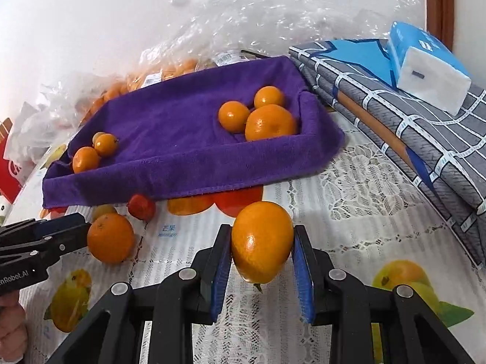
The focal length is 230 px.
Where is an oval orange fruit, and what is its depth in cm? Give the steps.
Location: (232, 115)
Edge pixels: (227, 130), (238, 101)
Size in pixels = sqrt((238 - 227)^2 + (130 - 101)^2) = 31 px
Actual size ≈ 3.1 cm
Depth = focal length * actual size / size in pixels = 230 * 3.1 / 31 = 23.0 cm
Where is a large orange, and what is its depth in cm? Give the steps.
Location: (267, 121)
Edge pixels: (245, 124), (293, 117)
Size in pixels = sqrt((293 - 245)^2 + (124 - 117)^2) = 49 px
Actual size ≈ 3.9 cm
Depth = focal length * actual size / size in pixels = 230 * 3.9 / 49 = 18.3 cm
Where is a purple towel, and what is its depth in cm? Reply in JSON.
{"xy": [152, 160], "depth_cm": 16.7}
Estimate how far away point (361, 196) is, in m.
0.155
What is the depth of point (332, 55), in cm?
24.9
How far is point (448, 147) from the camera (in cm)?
12.2
